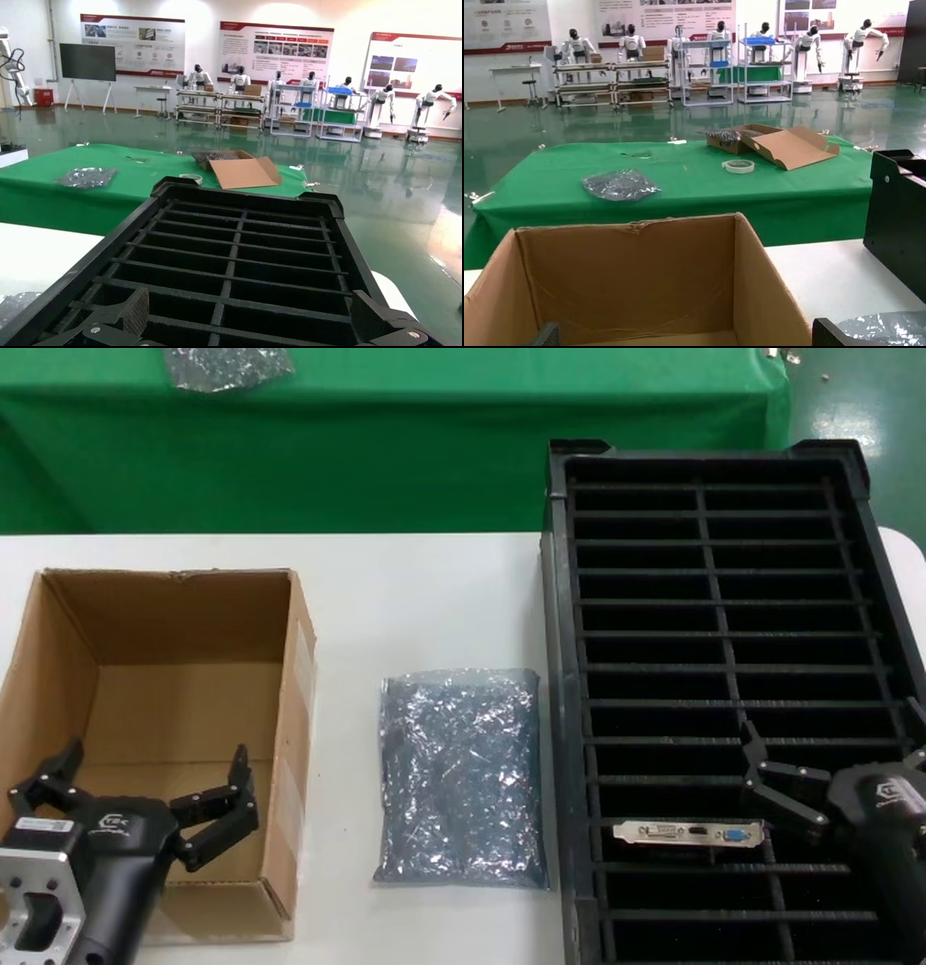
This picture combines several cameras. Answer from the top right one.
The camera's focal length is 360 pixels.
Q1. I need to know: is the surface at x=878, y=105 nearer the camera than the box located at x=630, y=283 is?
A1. no

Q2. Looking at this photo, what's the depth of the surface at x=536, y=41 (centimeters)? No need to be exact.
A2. It's about 641 centimeters away.

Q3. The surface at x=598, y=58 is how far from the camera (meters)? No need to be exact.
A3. About 6.22 meters.

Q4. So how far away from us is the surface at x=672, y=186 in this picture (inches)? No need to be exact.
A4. Estimated at 38 inches.

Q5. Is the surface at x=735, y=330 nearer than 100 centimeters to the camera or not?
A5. yes

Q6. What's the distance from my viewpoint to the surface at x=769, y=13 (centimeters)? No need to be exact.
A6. I'd estimate 697 centimeters.

